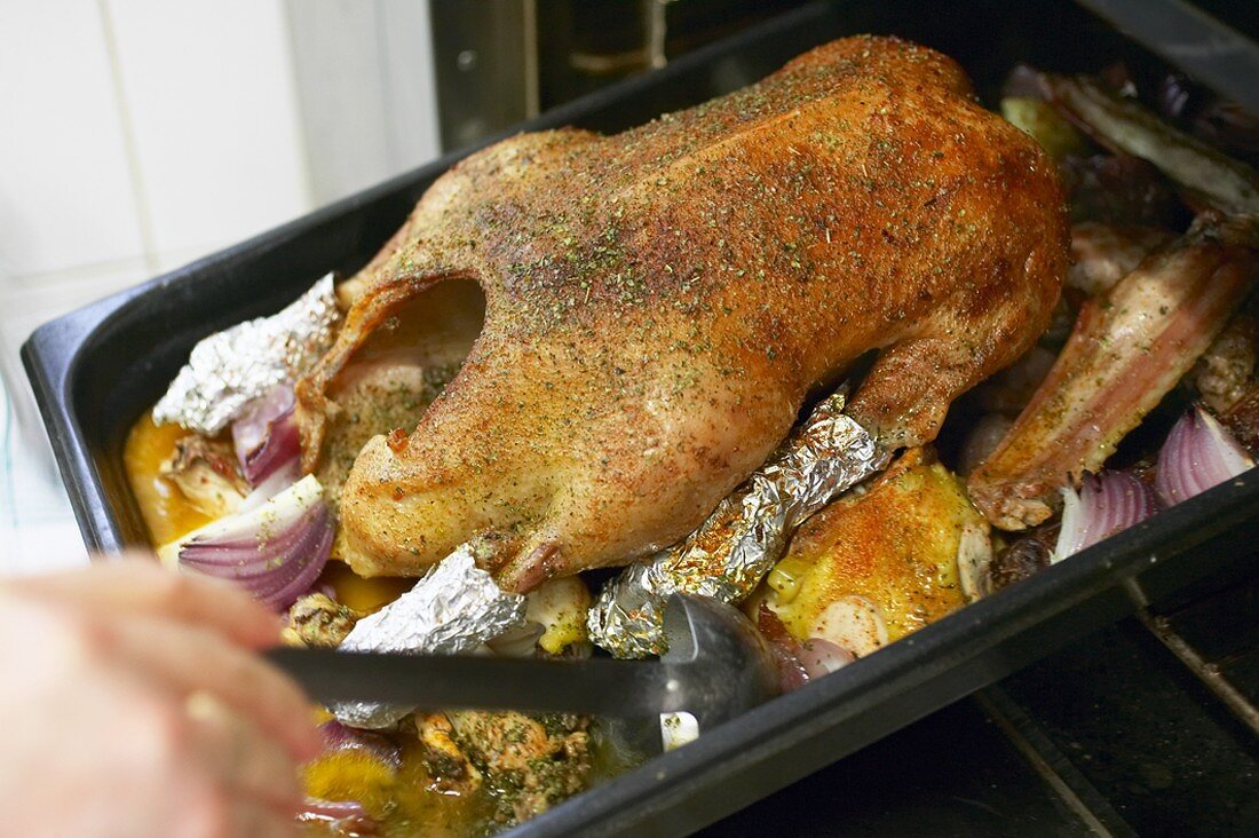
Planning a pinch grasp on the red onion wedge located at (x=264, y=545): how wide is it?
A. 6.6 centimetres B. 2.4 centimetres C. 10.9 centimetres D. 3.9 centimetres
D
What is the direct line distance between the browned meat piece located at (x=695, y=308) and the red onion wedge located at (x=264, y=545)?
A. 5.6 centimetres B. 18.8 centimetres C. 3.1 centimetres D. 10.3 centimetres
B
